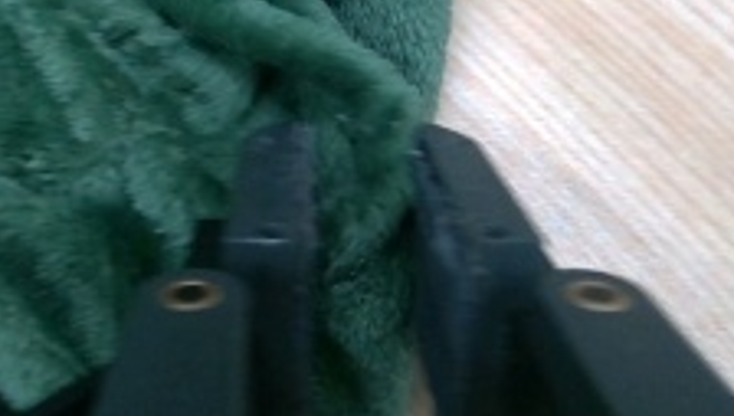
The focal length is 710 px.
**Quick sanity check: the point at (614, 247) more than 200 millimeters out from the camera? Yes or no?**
No

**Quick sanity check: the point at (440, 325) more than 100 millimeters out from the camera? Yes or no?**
No

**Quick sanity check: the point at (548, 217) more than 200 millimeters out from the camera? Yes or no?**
No

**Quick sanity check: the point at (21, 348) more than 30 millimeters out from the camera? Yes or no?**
Yes

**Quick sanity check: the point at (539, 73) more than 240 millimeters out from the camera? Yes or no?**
No

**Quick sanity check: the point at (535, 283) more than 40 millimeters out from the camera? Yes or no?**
Yes

